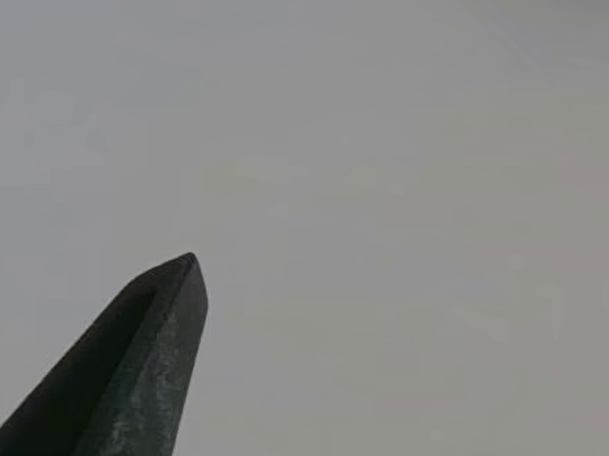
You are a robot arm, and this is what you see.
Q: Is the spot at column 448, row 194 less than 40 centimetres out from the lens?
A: yes
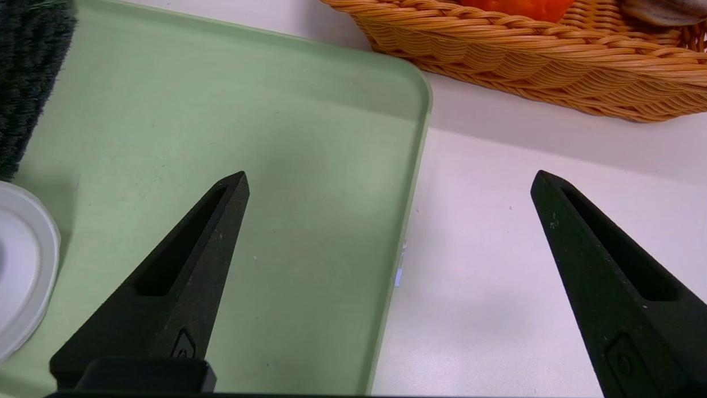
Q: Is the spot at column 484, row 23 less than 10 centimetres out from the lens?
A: no
